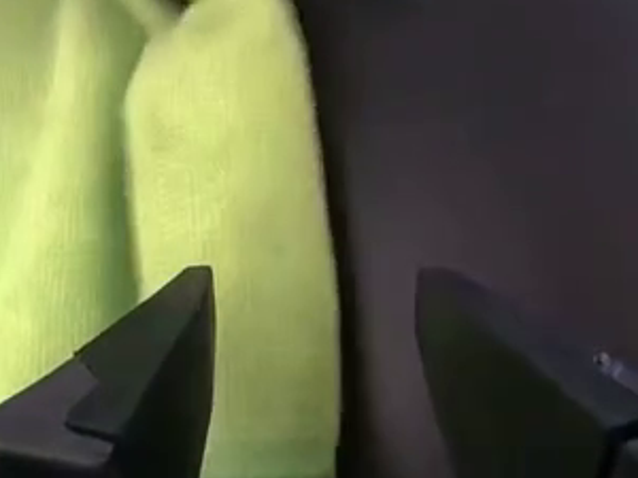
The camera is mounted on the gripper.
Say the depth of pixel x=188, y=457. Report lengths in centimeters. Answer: 8.7 cm.
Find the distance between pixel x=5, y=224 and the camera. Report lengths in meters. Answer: 0.176 m.
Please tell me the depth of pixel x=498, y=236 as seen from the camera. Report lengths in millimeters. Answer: 154 mm.
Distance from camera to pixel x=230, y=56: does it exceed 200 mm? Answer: No.
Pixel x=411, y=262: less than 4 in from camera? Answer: No.
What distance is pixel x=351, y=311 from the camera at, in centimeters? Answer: 15.5 cm.
